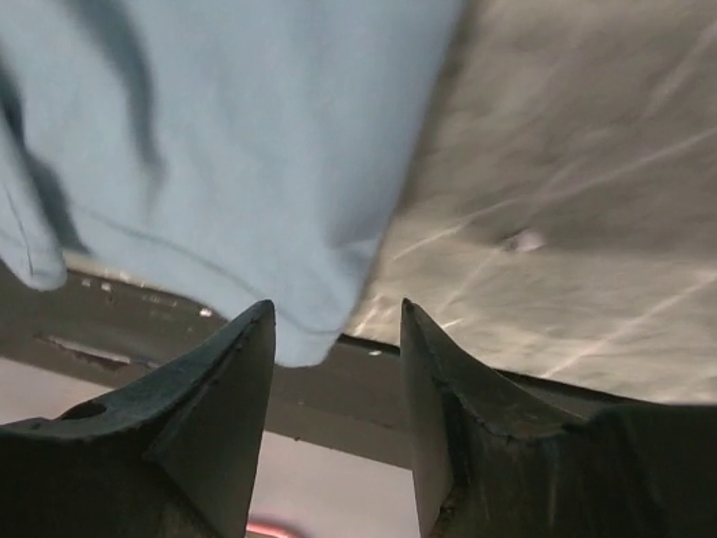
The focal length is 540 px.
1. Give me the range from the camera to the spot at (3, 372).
Estimated at 39.6 cm.
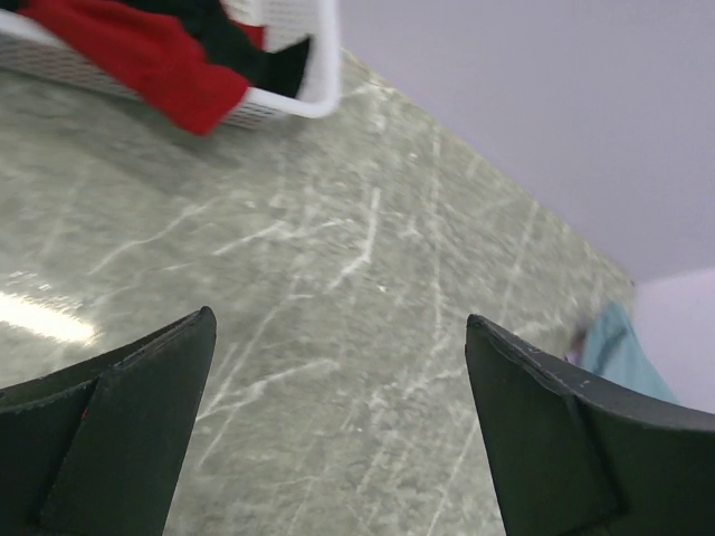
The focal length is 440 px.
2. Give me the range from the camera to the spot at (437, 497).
Estimated at 48.8 cm.
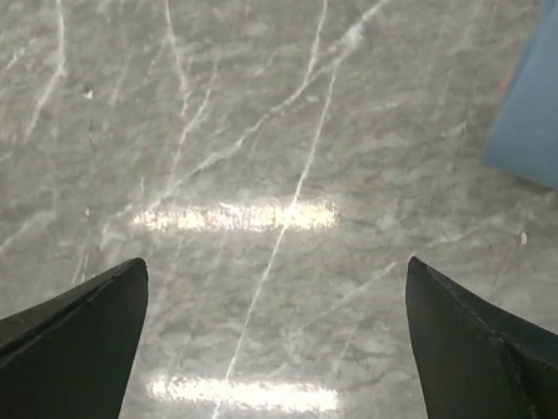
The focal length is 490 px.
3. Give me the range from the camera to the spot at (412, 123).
Estimated at 34.2 cm.
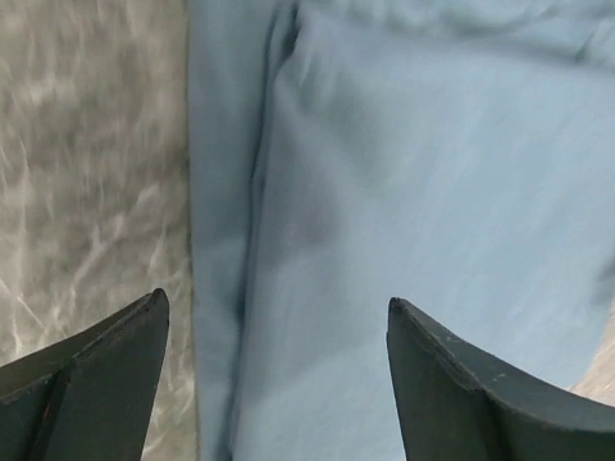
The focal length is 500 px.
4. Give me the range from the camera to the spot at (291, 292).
Estimated at 19.8 cm.
